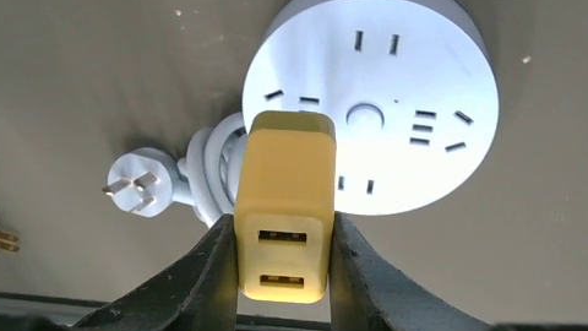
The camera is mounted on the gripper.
A ruler laid along the yellow adapter would read about 0.06 m.
Between the yellow adapter and the round white socket @ [373, 50], the object deeper in the scene is the round white socket.
